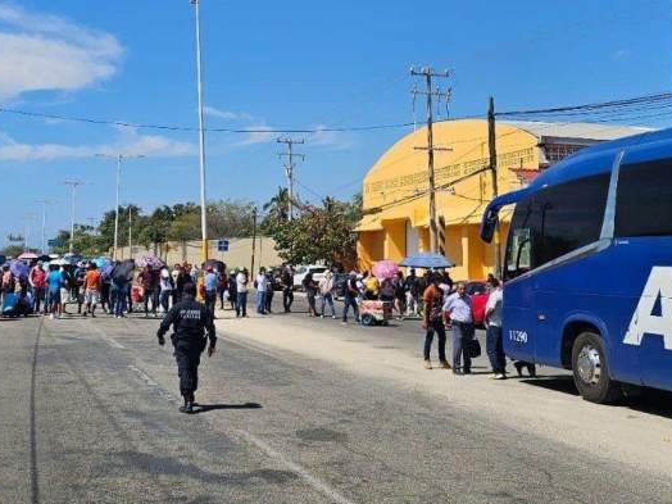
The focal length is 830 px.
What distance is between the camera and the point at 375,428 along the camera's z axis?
8967 millimetres

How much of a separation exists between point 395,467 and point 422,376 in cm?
637

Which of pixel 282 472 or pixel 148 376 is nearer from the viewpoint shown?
pixel 282 472

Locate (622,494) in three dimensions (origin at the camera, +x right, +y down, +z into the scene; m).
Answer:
(2.22, 1.88, 6.64)

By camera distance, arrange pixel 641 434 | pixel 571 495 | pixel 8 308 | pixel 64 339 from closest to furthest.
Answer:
pixel 571 495, pixel 641 434, pixel 64 339, pixel 8 308

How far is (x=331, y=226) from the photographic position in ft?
172

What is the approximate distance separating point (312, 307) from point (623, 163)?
60.5 ft

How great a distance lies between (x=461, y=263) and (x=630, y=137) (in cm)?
2965

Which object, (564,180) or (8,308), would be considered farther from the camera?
(8,308)

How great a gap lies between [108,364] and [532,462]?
8428 mm

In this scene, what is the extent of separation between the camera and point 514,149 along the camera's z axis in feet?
122

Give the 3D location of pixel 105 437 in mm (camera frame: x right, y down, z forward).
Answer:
(-2294, 1856, 8126)

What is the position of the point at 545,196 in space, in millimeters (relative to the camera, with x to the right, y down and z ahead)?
(3073, -812, 12492)

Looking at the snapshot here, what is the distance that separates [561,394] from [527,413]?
2.02m

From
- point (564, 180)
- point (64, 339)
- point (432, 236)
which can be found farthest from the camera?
point (432, 236)

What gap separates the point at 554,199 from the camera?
40.2ft

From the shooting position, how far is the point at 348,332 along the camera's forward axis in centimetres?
2194

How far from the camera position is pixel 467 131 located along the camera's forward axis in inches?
1594

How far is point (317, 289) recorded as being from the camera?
96.1 feet

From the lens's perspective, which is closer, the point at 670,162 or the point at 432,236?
the point at 670,162

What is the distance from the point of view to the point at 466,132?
40.6 metres

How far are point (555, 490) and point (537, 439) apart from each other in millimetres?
2104

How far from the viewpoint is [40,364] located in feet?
45.0
